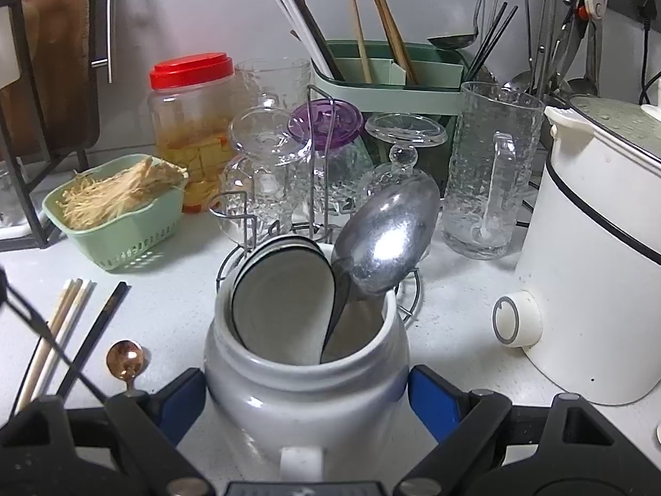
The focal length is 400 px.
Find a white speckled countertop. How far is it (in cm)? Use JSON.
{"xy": [171, 317], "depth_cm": 30.8}
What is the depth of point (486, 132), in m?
0.28
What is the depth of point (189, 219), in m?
0.42
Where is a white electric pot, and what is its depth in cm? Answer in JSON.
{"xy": [621, 280], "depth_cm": 16.9}
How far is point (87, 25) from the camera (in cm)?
33.2
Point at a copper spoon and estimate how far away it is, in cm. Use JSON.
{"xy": [125, 357], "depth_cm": 27.0}
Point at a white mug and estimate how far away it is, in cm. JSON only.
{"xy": [304, 375], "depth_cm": 11.2}
